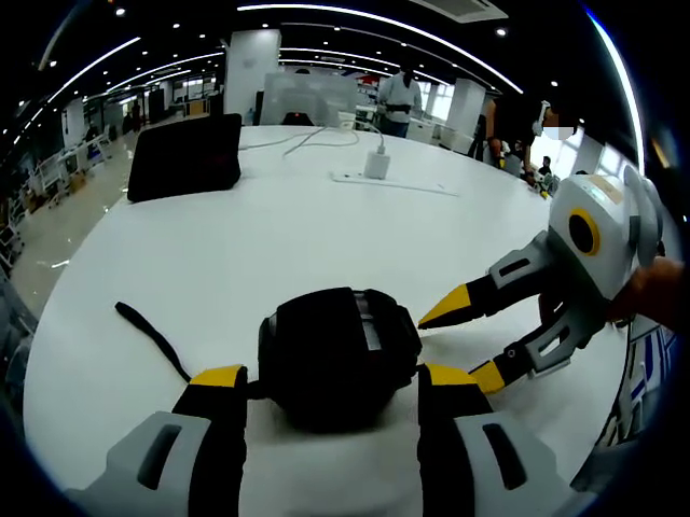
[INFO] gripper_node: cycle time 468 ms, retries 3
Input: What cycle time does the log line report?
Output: 468 ms
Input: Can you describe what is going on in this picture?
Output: A gripper with yellow-tipped fingers is at a black object on a white table, and a second, similar gripper reaches in from the right. A dark, screen-like item and a white plug with cables sit farther back on the table. Behind it is a large office with bright strip lights and a few people.
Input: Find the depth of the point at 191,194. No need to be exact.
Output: 33 cm.
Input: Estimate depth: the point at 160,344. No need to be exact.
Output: 14 cm.
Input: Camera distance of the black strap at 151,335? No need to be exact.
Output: 14 cm.
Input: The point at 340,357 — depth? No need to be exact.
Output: 9 cm.
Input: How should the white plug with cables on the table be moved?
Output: Hold it by its body and lift it gently, without tugging on the cables.
